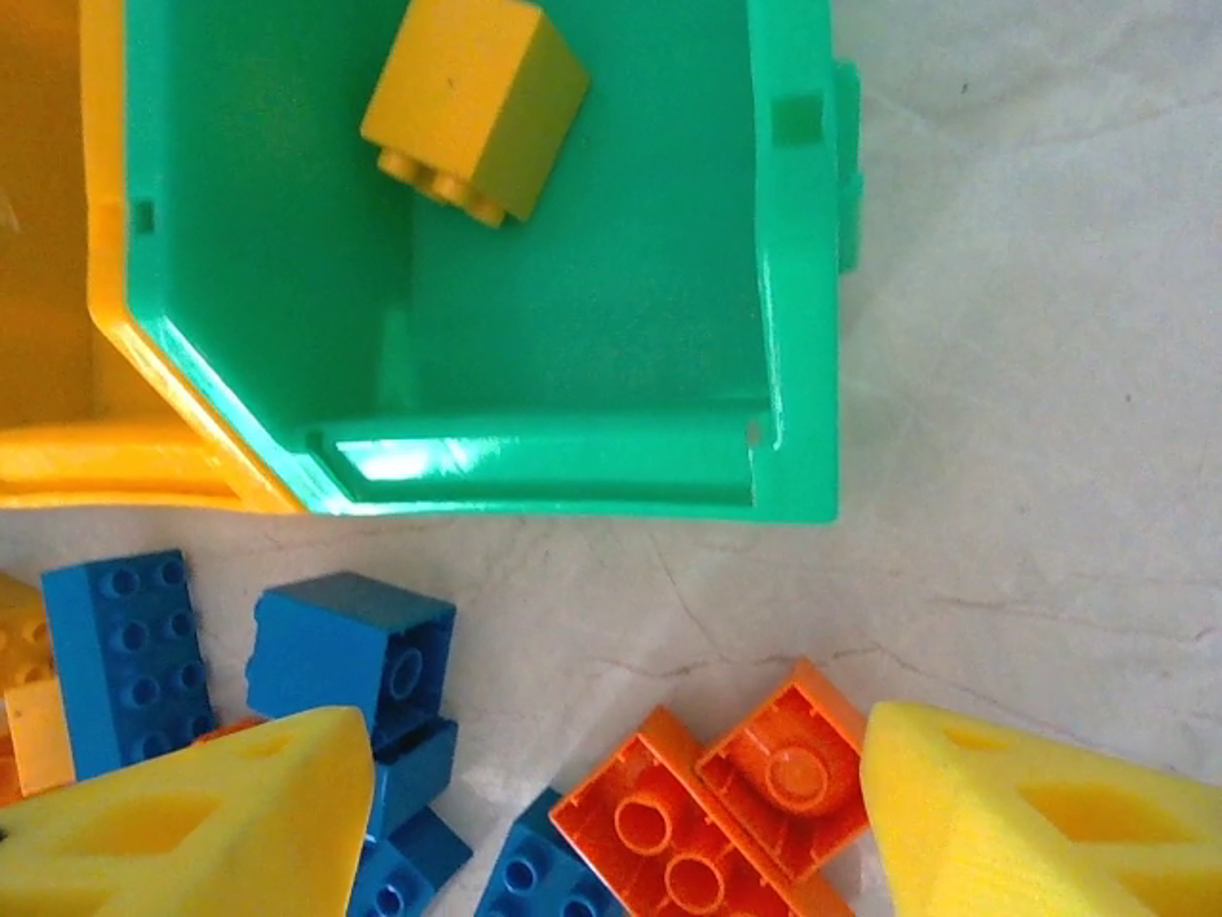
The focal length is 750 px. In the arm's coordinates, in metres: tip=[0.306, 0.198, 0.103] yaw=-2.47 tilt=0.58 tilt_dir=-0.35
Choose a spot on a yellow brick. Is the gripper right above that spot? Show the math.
Yellow brick: at (474, 106)
Where the gripper would land: (736, 618)
Gap right in the picture ≈ -0.048 m
Gap up in the picture ≈ 0.113 m
Picture right, in the arm's axes = (cos(yaw), sin(yaw)) = (cos(-2.47), sin(-2.47)) = (-0.783, -0.622)
Picture up, in the arm's axes = (-sin(yaw), cos(yaw)) = (0.622, -0.783)
Move = gap right × picture right + gap up × picture up = -0.048 × (-0.783, -0.622) + 0.113 × (0.622, -0.783) = (0.108, -0.059) m
New position = tip + move = (0.306, 0.198) + (0.108, -0.059) = (0.414, 0.139) m
Length of the move = √(0.108² + (-0.059)²) = 0.123 m
Lined up (within 0.02 m)? 0.123 ≥ 0.02, so no
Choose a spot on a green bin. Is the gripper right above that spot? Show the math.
Green bin: at (802, 287)
Where the gripper would land: (736, 618)
Gap right in the picture ≈ 0.022 m
Gap up in the picture ≈ 0.059 m
Picture right, in the arm's axes = (cos(yaw), sin(yaw)) = (cos(-2.47), sin(-2.47)) = (-0.783, -0.622)
Picture up, in the arm's axes = (-sin(yaw), cos(yaw)) = (0.622, -0.783)
Move = gap right × picture right + gap up × picture up = 0.022 × (-0.783, -0.622) + 0.059 × (0.622, -0.783) = (0.019, -0.060) m
New position = tip + move = (0.306, 0.198) + (0.019, -0.060) = (0.325, 0.138) m
Length of the move = √(0.019² + (-0.060)²) = 0.063 m
Lined up (within 0.02 m)? 0.063 ≥ 0.02, so no
